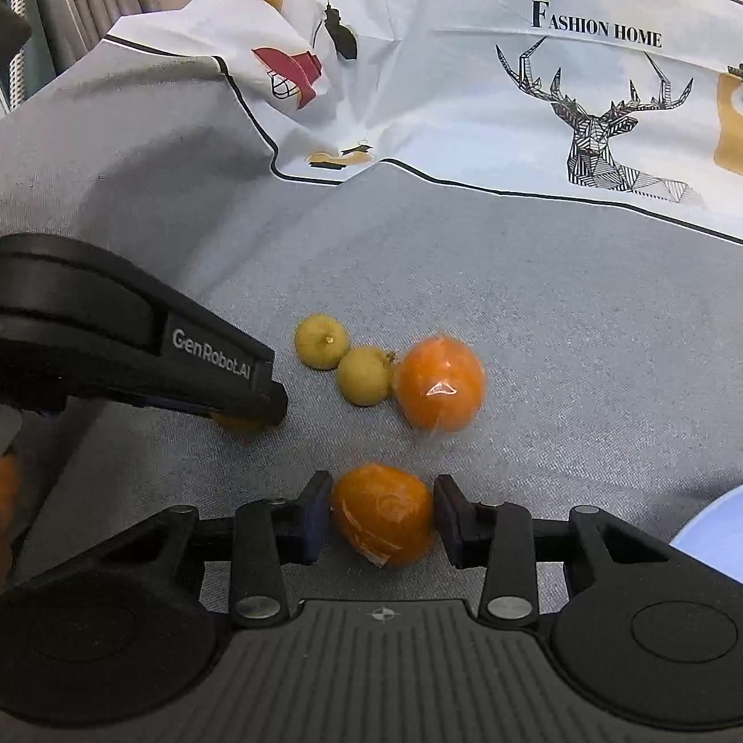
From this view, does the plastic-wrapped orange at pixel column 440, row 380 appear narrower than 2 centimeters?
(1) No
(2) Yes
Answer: (1)
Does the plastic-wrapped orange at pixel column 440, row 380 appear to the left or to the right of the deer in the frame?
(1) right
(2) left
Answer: (2)
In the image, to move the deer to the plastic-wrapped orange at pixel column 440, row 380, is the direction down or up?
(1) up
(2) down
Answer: (2)
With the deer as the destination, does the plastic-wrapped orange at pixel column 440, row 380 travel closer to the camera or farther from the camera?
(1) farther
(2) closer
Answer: (1)
